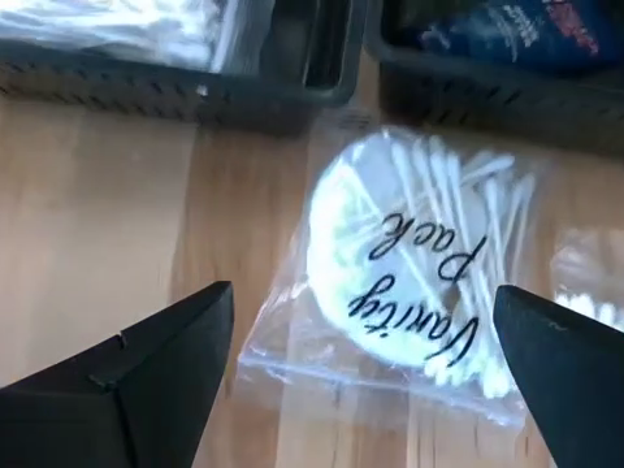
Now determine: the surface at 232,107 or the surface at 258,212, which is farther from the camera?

The surface at 258,212.

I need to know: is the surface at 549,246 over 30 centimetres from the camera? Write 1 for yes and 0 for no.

0

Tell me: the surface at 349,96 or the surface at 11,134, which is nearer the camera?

The surface at 349,96.

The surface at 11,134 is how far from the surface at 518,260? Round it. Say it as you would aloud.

Nineteen centimetres.

